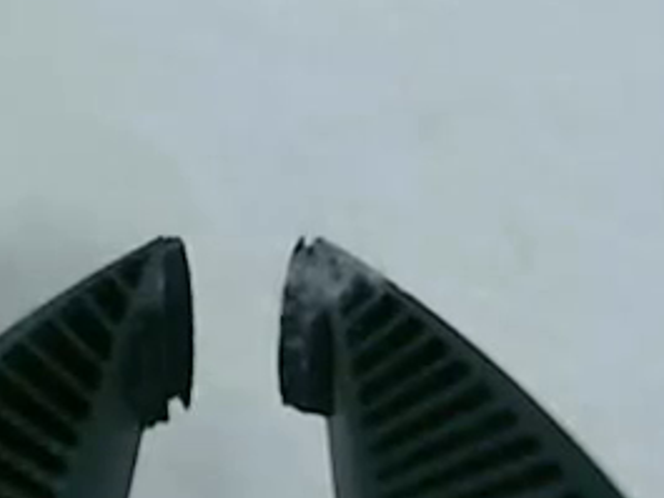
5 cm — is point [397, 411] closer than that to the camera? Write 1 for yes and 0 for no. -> 0
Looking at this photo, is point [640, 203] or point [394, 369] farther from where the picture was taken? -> point [640, 203]
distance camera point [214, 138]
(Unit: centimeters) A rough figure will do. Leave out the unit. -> 18
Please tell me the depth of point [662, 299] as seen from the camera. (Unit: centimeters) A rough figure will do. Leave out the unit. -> 20
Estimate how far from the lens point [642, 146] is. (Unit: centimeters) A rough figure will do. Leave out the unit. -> 20
